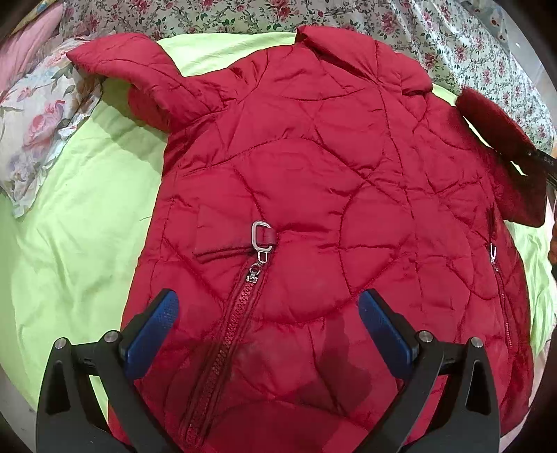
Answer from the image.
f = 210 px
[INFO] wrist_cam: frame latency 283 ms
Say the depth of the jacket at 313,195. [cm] 16.5
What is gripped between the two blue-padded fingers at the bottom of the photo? Nothing
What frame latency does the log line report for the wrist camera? The log reports a frame latency of 283 ms.
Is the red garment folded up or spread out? It is spread out flat.
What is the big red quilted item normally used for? Wearing to keep warm
